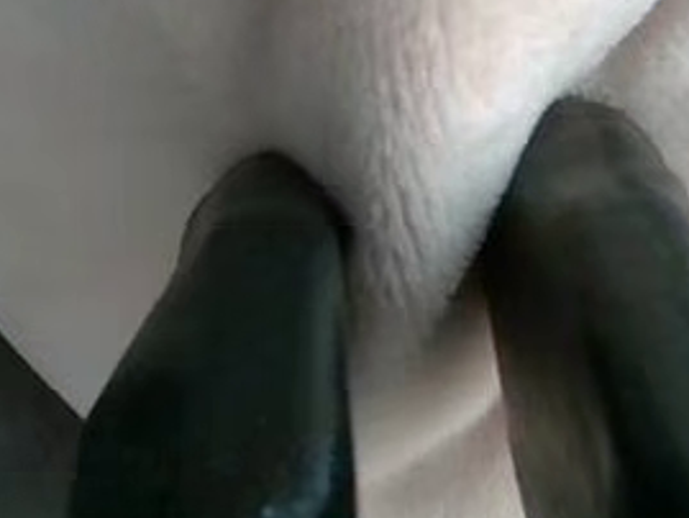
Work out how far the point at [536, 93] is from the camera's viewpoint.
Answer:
7.3 centimeters
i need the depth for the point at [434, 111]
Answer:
7.0 centimeters
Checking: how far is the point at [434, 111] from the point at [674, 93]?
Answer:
3.2 centimeters
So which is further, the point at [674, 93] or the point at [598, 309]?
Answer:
the point at [674, 93]
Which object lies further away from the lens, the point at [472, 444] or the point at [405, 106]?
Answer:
the point at [472, 444]
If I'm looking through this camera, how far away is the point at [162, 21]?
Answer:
8.2 centimeters
